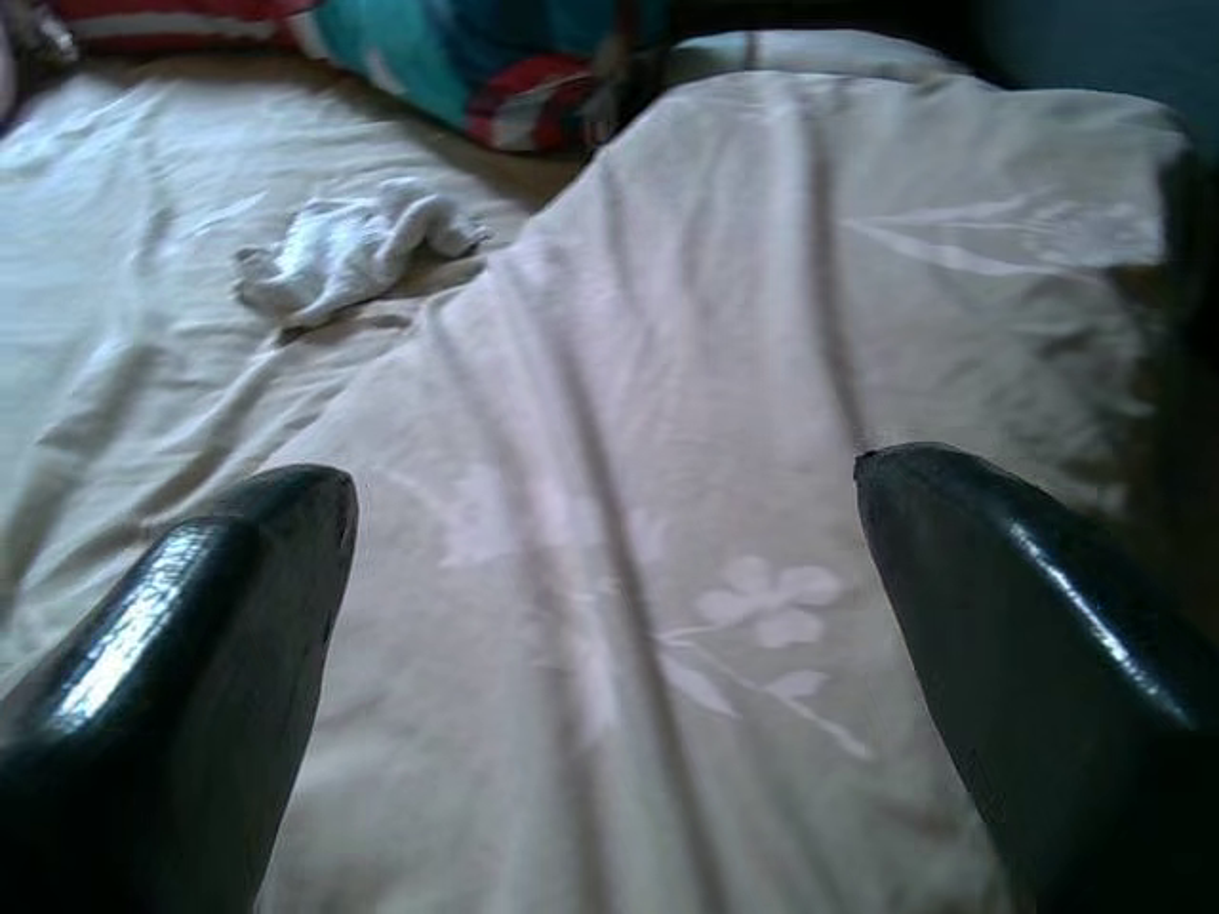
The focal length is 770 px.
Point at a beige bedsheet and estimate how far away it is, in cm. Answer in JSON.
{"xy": [149, 391], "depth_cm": 51.9}
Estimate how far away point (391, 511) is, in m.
0.30
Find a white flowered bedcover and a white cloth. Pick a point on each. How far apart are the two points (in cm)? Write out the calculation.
White flowered bedcover: pixel (623, 690), depth ~ 22.9 cm
White cloth: pixel (345, 252), depth ~ 57.4 cm
Difference across the image ~ 29.9 cm
Depth difference = 57.4 - 22.9 = 34.5 cm
Straight-line distance = sqrt(difference across the image**2 + depth difference**2) = sqrt(29.9**2 + 34.5**2) = 45.7 cm
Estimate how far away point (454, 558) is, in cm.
27.6
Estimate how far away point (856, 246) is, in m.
0.37
